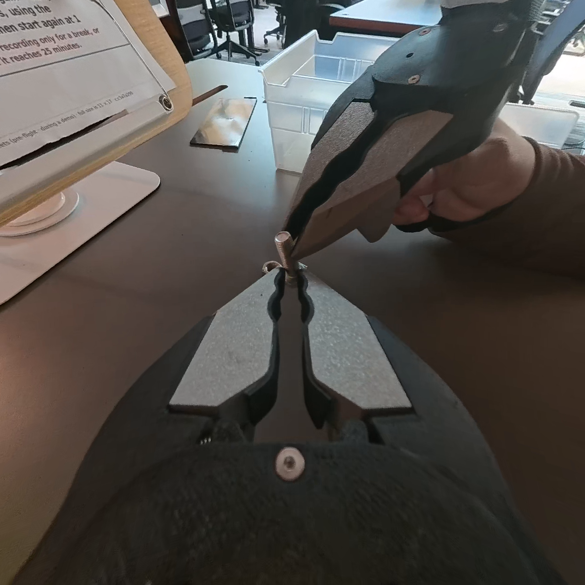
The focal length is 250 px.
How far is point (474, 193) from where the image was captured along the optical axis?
179mm

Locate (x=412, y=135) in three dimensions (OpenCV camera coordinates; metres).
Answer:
(0.059, -0.078, 0.122)

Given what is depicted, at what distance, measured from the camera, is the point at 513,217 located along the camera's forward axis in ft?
0.635

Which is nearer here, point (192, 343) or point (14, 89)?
point (192, 343)

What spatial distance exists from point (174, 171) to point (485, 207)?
1.122 feet

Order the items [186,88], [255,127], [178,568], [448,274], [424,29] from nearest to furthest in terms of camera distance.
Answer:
[178,568] → [424,29] → [448,274] → [186,88] → [255,127]

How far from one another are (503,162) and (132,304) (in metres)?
0.289

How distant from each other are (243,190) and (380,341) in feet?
0.898

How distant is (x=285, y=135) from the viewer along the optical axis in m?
0.289

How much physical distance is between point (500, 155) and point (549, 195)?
0.066 metres

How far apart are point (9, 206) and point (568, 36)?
2229mm

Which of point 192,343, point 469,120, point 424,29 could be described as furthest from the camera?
point 424,29

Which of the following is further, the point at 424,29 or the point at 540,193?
the point at 540,193

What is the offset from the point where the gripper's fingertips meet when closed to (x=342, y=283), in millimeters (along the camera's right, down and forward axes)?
(46, 7, 70)

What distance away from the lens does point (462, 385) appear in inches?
6.77

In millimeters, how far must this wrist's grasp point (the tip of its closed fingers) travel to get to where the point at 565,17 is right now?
2386

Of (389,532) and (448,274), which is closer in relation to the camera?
(389,532)

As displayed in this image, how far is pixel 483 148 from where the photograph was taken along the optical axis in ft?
0.496

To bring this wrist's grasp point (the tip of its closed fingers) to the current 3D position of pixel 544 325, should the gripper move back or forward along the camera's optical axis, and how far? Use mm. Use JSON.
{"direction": "forward", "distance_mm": 49}

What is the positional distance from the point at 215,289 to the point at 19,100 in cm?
17.1

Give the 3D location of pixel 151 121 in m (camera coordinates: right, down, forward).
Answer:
(-0.119, -0.145, 0.207)

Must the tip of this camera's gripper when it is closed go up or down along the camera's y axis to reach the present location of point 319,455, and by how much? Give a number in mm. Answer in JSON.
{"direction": "down", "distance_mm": 49}

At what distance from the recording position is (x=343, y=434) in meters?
0.058

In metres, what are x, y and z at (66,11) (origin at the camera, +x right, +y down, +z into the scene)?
(-0.165, -0.206, 0.179)

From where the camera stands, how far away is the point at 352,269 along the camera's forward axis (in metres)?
0.232

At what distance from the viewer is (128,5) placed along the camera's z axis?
0.214 meters

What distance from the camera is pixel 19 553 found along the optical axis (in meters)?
0.120
